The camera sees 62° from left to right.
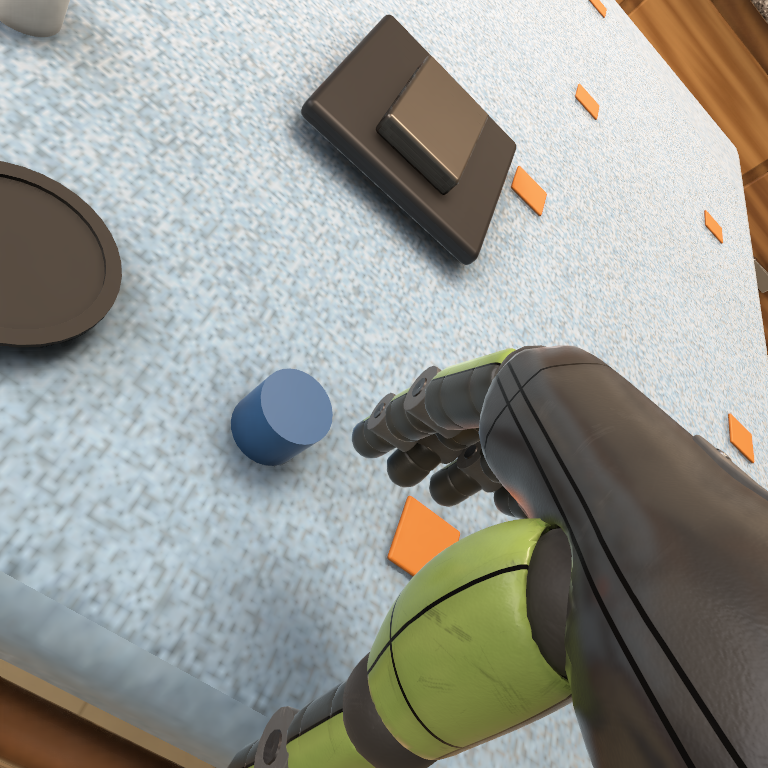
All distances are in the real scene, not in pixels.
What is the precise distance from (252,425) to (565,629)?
189mm

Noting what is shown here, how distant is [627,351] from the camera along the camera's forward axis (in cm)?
52.7

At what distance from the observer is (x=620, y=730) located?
0.239 feet

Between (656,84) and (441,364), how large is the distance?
78.9 centimetres

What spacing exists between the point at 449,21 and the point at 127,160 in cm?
40.2

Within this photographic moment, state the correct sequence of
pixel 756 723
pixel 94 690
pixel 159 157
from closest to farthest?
pixel 756 723 < pixel 94 690 < pixel 159 157

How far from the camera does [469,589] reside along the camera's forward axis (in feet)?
0.320

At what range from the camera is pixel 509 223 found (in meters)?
0.493

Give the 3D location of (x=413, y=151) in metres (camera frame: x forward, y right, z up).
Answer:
(0.387, 0.018, 0.142)

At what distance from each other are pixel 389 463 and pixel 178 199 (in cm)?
17.4

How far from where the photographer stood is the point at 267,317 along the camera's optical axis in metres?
0.309

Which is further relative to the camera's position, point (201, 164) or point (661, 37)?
point (661, 37)

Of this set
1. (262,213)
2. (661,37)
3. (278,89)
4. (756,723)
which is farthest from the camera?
(661,37)

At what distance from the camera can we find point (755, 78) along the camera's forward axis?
4.951 feet

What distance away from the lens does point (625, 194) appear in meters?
0.671

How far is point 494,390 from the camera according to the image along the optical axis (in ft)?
0.445

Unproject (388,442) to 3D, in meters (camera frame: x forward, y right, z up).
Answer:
(0.208, 0.001, -0.019)

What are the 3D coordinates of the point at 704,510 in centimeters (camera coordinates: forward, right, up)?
(8.3, 4.2, -1.6)

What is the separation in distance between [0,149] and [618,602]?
0.287 meters

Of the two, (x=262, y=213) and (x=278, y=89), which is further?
(x=278, y=89)

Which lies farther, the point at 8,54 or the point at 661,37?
the point at 661,37

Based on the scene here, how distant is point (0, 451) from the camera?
215 millimetres

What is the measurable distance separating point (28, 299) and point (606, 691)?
0.228m
